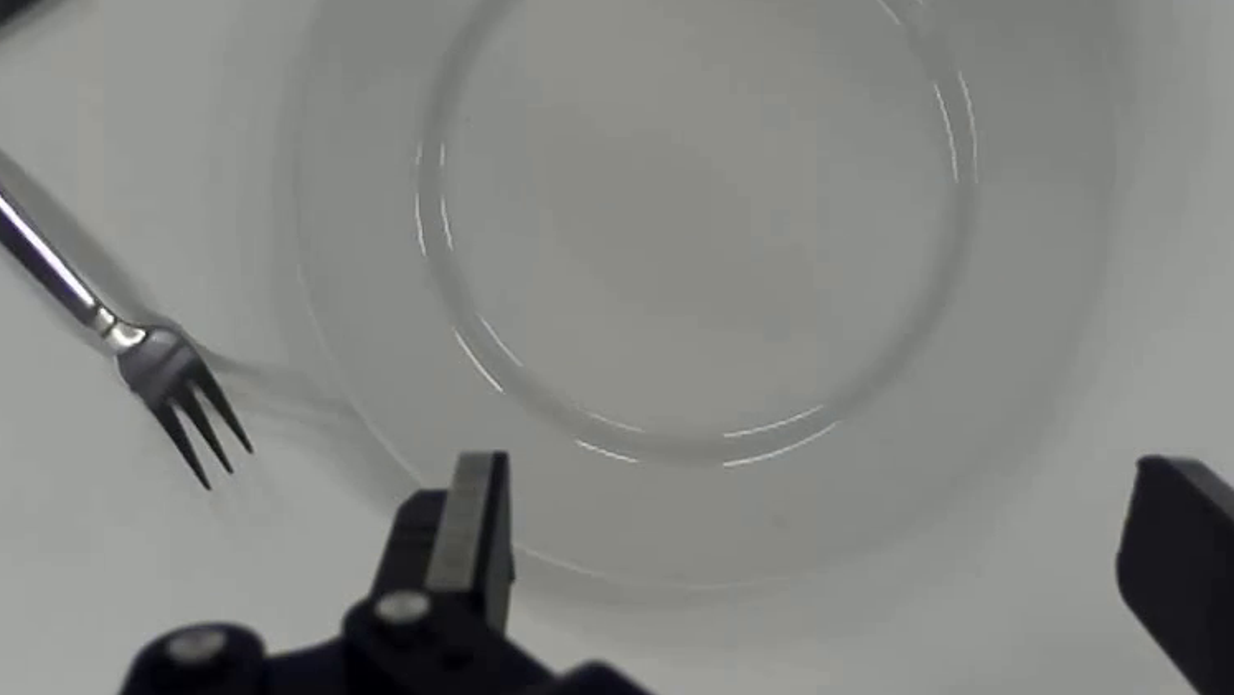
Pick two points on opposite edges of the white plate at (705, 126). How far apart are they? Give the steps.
Physical size ≈ 25.3 cm
Edges: (297, 175), (1111, 175)
Apparent size = 1111 - 297 = 814 px
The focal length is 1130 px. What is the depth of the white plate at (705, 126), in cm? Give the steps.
Distance = focal length × physical size / apparent size = 1130 × 25.3 / 814 = 35.1 cm
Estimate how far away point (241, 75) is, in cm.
36.6
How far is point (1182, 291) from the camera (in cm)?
37.6
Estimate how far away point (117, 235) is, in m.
0.372
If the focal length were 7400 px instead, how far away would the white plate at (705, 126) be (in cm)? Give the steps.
Distance = focal length × physical size / apparent size = 7400 × 25.3 / 814 = 230.0 cm
